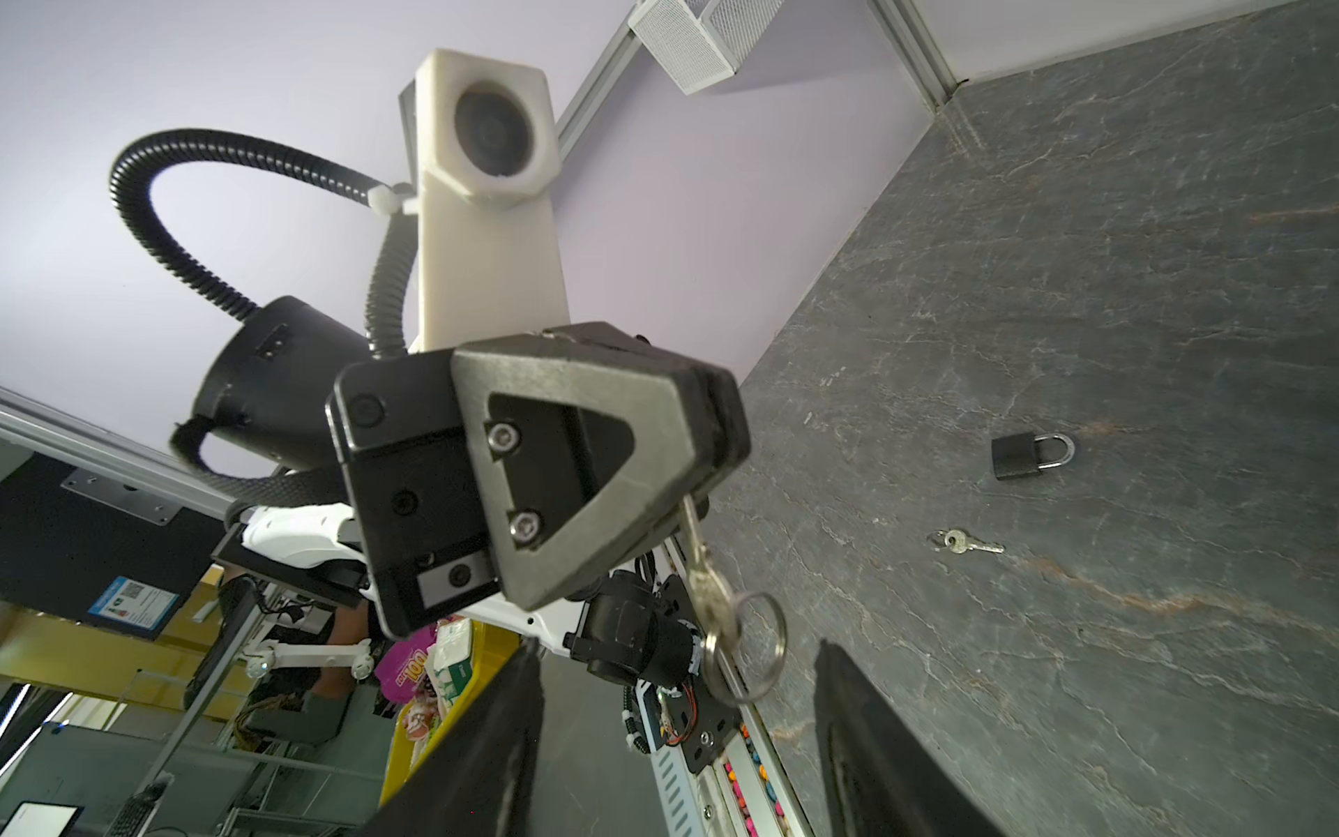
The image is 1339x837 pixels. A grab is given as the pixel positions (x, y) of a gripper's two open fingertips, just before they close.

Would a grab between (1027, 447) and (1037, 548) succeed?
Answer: No

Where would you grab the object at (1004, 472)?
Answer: [[1029, 425], [1041, 490]]

